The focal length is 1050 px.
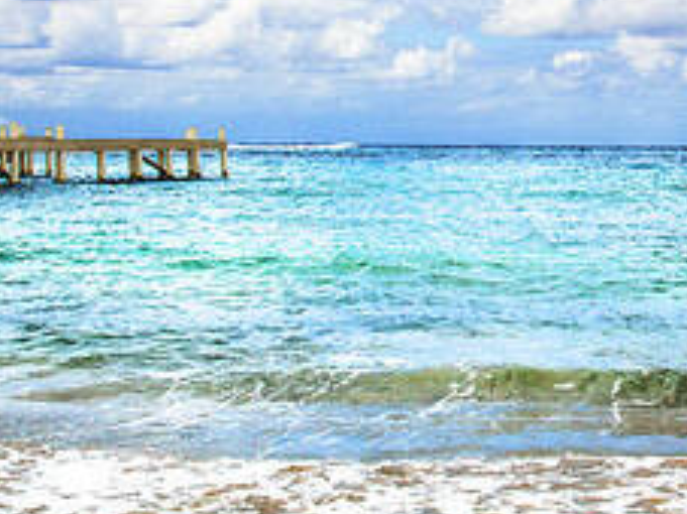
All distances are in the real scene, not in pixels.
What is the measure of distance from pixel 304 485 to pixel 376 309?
25.9 ft

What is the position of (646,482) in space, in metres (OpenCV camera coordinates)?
(1.98, 1.49, 6.80)

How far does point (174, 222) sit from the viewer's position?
3426 centimetres

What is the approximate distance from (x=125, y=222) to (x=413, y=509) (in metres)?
29.0

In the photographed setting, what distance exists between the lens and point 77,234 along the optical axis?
29.9 metres

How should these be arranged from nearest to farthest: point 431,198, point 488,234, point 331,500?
point 331,500
point 488,234
point 431,198

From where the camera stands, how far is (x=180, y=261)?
71.7ft

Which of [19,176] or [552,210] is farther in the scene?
[19,176]

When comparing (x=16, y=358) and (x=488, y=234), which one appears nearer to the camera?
(x=16, y=358)

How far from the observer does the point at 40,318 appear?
48.8 feet

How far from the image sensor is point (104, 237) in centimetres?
2852

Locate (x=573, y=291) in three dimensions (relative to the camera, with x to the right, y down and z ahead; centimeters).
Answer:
(351, 56, 1587)

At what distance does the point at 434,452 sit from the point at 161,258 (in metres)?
15.3

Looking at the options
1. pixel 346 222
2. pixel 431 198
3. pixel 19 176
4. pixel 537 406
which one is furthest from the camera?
pixel 19 176

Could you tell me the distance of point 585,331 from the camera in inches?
494

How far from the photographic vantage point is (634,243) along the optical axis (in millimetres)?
22956

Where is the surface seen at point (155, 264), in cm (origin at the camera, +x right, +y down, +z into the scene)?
(-345, 9, 2139)

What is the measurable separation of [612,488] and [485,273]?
11.7 meters

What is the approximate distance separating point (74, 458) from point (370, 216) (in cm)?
2657

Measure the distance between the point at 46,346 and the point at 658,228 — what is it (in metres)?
18.1

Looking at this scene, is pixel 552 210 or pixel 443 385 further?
pixel 552 210

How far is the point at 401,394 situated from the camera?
9947 mm

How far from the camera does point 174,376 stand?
11038 millimetres
